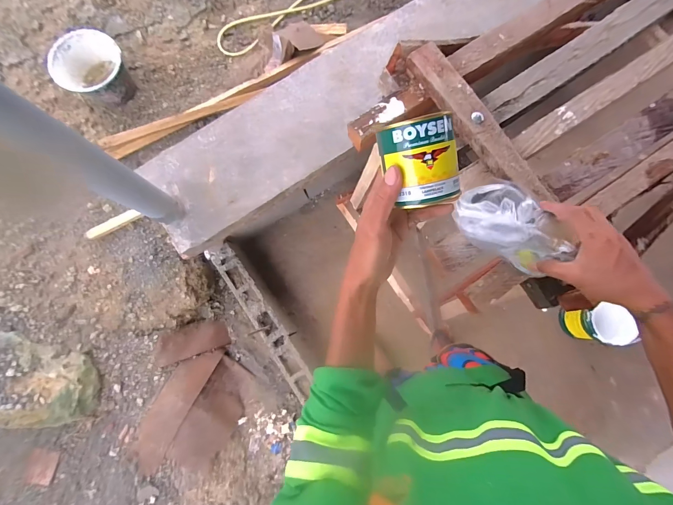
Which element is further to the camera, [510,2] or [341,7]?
[341,7]

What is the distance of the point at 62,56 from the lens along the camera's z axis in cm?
124.1

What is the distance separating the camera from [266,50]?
1419 mm

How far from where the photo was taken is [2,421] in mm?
1164

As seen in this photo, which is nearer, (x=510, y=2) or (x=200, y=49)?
(x=510, y=2)

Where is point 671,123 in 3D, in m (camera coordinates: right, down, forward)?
(0.587, -0.227, 0.546)

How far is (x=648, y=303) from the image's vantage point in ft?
1.126

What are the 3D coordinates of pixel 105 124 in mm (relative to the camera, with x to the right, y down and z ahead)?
(-1000, -552, 1346)

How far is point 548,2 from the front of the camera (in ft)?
1.865

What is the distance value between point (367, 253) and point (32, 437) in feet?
5.512

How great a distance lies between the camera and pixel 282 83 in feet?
3.568

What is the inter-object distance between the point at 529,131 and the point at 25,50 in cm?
204.0

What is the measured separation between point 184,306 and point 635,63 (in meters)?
1.523

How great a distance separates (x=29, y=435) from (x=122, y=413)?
13.57 inches

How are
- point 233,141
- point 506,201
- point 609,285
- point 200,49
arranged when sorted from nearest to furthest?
point 609,285
point 506,201
point 233,141
point 200,49

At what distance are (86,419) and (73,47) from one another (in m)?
1.505

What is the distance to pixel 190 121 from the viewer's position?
132.5cm

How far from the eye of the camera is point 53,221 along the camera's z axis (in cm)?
127.9

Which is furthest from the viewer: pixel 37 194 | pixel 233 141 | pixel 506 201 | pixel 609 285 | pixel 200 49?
pixel 200 49

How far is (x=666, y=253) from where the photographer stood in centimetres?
148.3

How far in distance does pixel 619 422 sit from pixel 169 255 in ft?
6.479

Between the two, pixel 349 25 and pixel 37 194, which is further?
pixel 349 25

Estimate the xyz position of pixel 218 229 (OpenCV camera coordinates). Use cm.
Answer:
(-38.9, -7.6, 102.7)
